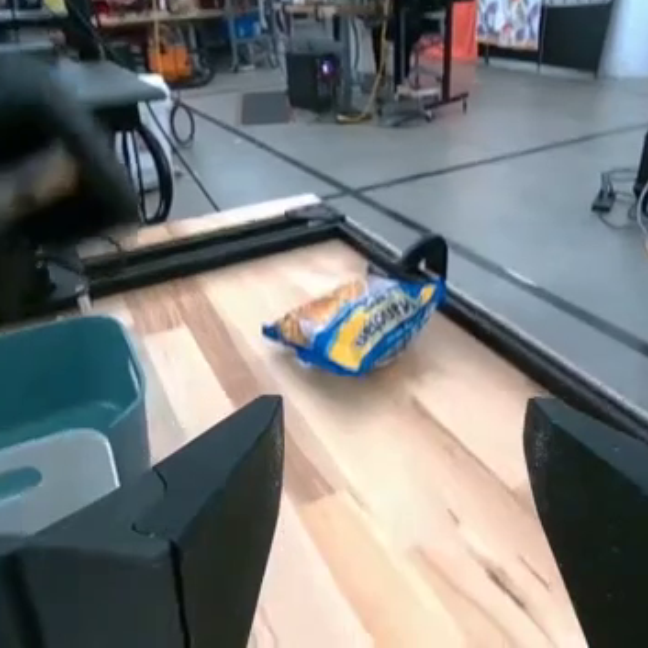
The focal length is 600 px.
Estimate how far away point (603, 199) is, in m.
3.606
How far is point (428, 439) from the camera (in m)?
0.443
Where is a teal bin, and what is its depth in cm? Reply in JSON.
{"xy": [52, 393], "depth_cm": 47.2}
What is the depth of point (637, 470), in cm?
7.5
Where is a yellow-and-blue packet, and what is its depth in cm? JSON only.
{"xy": [349, 329], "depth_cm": 49.2}
